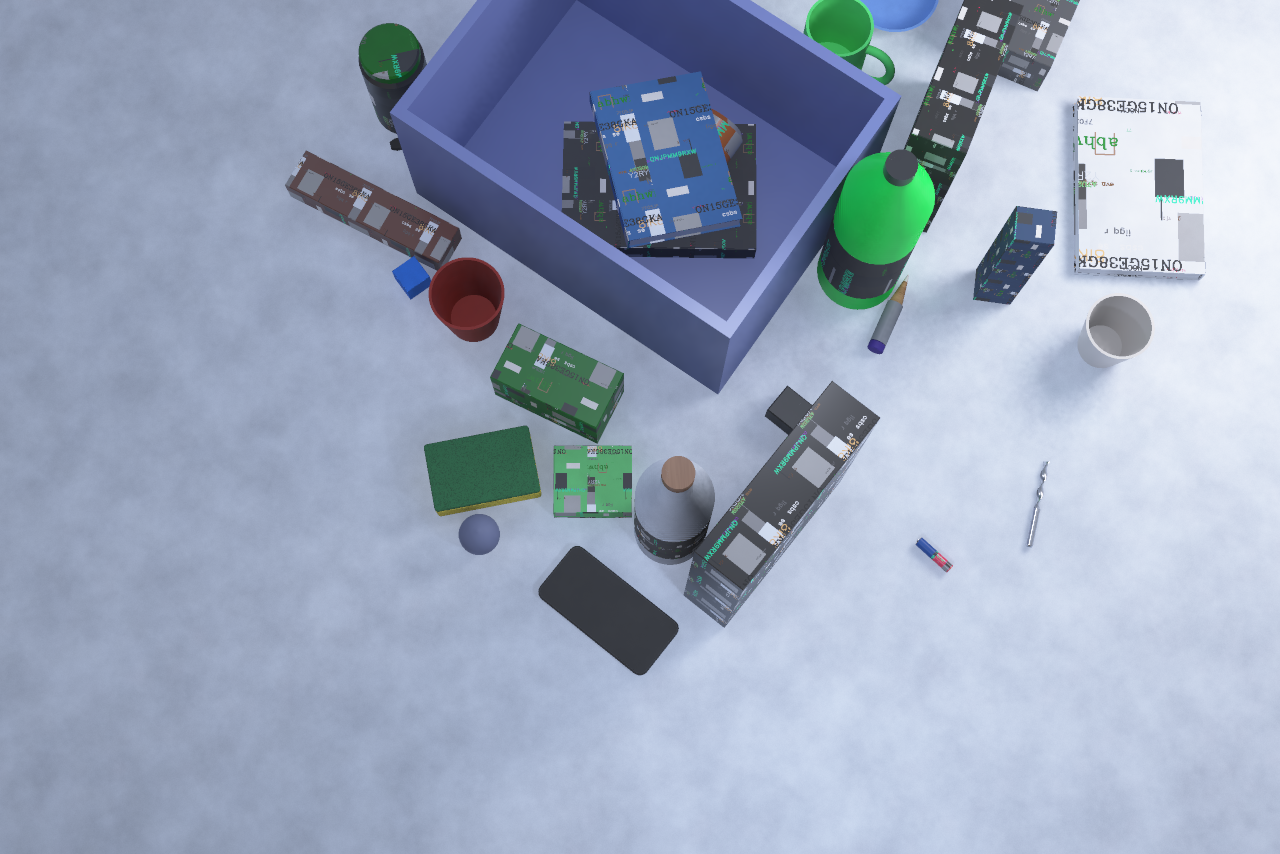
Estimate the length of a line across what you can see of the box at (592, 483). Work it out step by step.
Actual size ≈ 7.5 cm
Endpoints: (592, 446), (592, 517)
Apparent size = 517 - 446 = 71 px
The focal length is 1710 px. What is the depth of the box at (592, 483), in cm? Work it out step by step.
Depth = focal length × actual size / apparent size = 1710 × 7.5 / 71 = 180.6 cm
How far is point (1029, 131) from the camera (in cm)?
190.5
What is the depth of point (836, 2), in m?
1.830
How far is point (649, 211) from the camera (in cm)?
173.5
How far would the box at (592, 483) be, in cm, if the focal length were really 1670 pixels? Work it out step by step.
Depth = focal length × actual size / apparent size = 1670 × 7.5 / 71 = 176.4 cm
